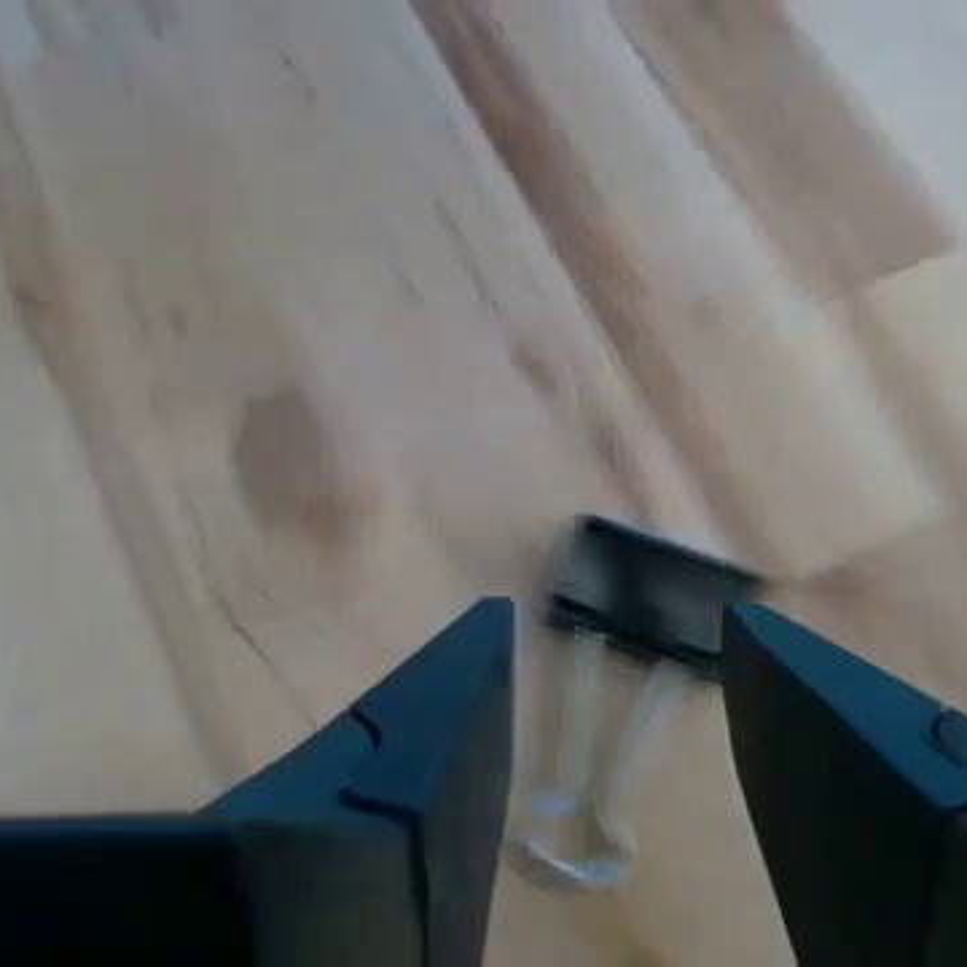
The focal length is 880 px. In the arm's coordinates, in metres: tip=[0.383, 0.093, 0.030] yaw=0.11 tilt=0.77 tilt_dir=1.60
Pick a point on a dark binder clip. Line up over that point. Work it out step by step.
Dark binder clip: pixel (651, 584)
Going straight down, the gripper lands at: (590, 692)
Error right in the picture ≈ 0.011 m
Error up in the picture ≈ 0.019 m
Picture right, in the arm's axes = (cos(yaw), sin(yaw)) = (cos(0.11), sin(0.11)) = (0.994, 0.110)
Picture up, in the arm's axes = (-sin(yaw), cos(yaw)) = (-0.110, 0.994)
Move = error right * picture right + error up * picture up = 0.011 * (0.994, 0.110) + 0.019 * (-0.110, 0.994) = (0.009, 0.020) m
Goal = tip + move = (0.383, 0.093) + (0.009, 0.020) = (0.392, 0.113) m
Distance to move = sqrt(0.009^2 + 0.020^2) = 0.022 m
Lined up to begin with (within 0.02 m)? 0.022 >= 0.02, so no
